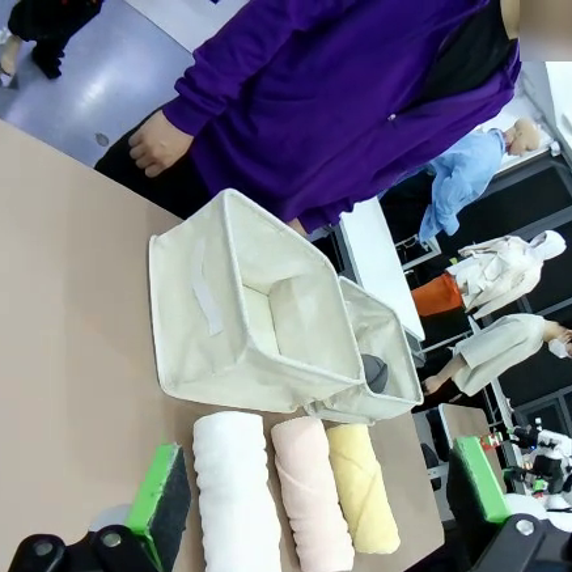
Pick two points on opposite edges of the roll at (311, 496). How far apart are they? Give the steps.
True span ~ 7.2 cm
Endpoints: (283, 503), (335, 491)
Span in pixels = sqrt((335 - 283)**2 + (503 - 491)**2) = 53 px
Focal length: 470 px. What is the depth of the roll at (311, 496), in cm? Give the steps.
Depth = focal length * true span / span in pixels = 470 * 7.2 / 53 = 63.8 cm
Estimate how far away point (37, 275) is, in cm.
41.5
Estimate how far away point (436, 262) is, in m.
4.61
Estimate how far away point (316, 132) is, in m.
0.64
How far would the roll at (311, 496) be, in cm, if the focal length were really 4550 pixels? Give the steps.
Depth = focal length * true span / span in pixels = 4550 * 7.2 / 53 = 618.1 cm
